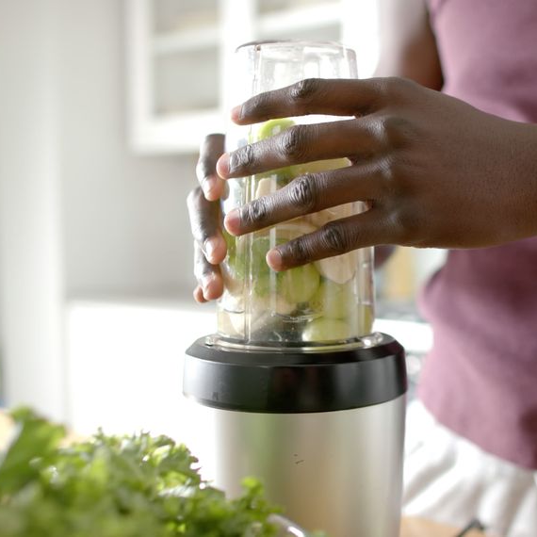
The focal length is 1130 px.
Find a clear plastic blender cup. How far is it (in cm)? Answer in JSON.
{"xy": [245, 267], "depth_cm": 60.9}
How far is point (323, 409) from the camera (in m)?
0.574
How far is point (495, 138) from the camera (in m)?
0.538
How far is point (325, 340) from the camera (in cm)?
60.1
